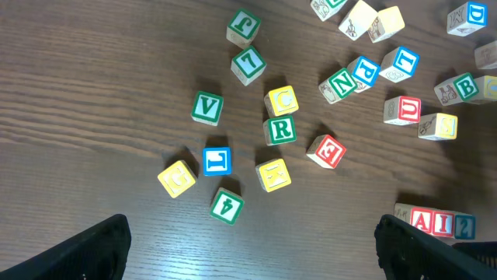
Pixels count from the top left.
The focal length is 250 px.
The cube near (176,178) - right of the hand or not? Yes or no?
no
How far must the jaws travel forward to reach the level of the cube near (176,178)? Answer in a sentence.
The cube near (176,178) lies ahead of the gripper tips, along the gripper axis, by 15.4 cm.
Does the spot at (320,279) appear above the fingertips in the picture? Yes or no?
No.
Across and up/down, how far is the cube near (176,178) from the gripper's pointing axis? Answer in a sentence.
The alignment correction needed for the cube near (176,178) in the end effector's frame is 7.9 cm to the left and 8.4 cm down.
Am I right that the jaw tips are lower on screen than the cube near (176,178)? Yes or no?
Yes.
